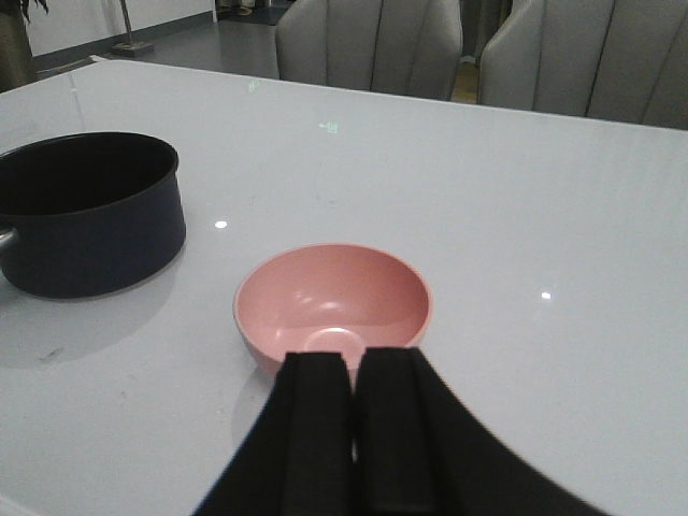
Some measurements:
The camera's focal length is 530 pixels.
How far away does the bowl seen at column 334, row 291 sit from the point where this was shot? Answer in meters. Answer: It's 0.422 m away.
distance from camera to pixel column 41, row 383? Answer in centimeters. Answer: It's roughly 37.4 cm from the lens.
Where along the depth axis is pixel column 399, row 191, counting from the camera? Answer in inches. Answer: I'd estimate 24.5 in.
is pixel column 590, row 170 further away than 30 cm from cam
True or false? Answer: true
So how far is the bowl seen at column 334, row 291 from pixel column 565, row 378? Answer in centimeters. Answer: It's about 18.0 cm.
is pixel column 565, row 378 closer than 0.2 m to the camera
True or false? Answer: false
